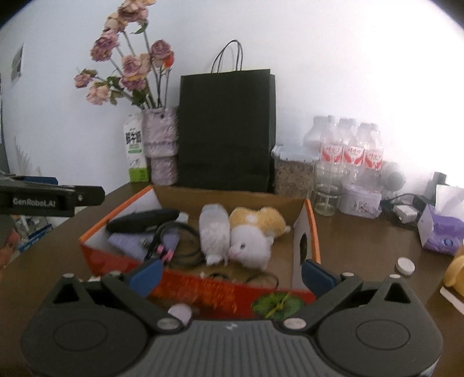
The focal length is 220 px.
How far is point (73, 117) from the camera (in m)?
0.795
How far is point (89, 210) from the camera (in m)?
0.507
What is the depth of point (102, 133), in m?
0.780
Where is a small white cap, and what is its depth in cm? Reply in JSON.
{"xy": [405, 265], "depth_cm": 28.7}
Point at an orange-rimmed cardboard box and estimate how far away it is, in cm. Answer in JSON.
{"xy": [312, 229], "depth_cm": 29.4}
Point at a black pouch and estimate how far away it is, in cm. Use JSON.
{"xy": [142, 222], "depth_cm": 31.2}
